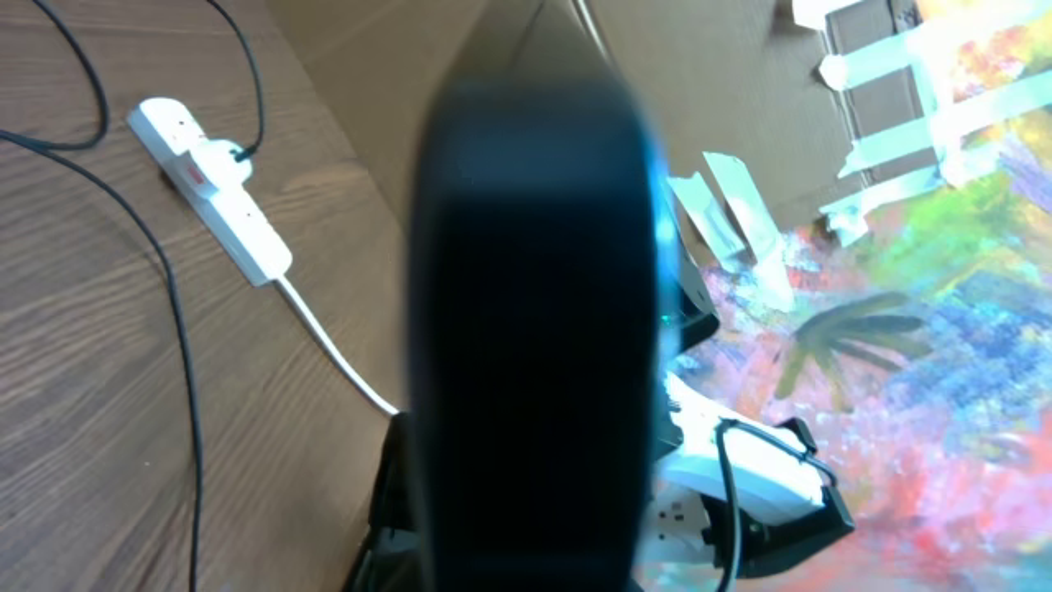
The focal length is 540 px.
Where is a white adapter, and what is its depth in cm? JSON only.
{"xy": [209, 175], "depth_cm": 51.5}
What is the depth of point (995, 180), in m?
0.862
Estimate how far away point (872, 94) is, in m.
0.821
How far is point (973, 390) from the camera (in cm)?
104.2
